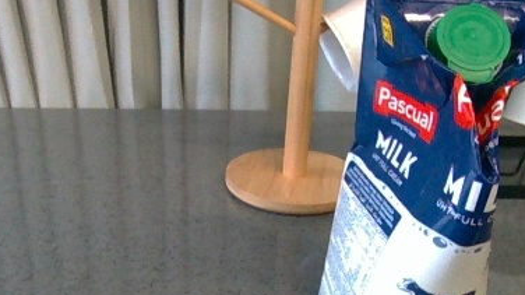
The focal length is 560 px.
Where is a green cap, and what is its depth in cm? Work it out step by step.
Pixel: (472, 38)
Edges: (443, 16), (500, 62)
Size in the image = √((500 - 443)² + (62 - 16)²) = 73 px
True size ≈ 3.0 cm
Depth = focal length · true size / size in the image = 560 · 3.0 / 73 = 23.0 cm
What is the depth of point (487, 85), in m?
0.22
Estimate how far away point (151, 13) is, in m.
0.68
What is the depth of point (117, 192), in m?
0.52
